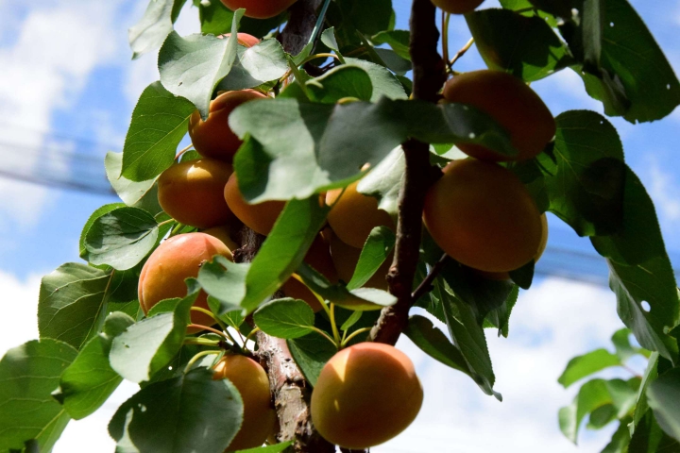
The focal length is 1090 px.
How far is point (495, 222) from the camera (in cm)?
41.5
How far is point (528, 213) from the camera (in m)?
0.42
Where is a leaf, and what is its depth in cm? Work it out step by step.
Position in the image: (326, 140)
Edge pixels: (235, 157), (490, 120)
Apparent span = √((490 - 235)² + (157 - 120)²) = 258 px
True span ≈ 9.0 cm
Depth = focal length · true span / apparent span = 1090 · 9.0 / 258 = 38.0 cm
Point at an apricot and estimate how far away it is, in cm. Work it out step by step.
Position in the image: (483, 216)
Edge pixels: (438, 180), (533, 257)
Apparent span = √((533 - 438)² + (257 - 180)²) = 122 px
True span ≈ 4.7 cm
Depth = focal length · true span / apparent span = 1090 · 4.7 / 122 = 42.0 cm
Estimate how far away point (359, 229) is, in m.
0.48
